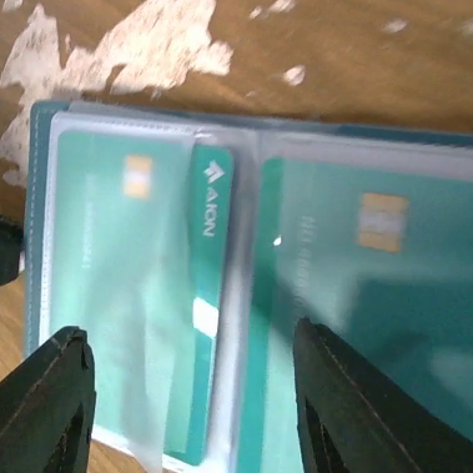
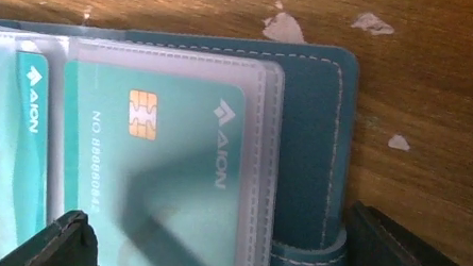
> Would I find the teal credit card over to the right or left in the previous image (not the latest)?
right
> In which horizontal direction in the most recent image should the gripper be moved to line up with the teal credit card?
left
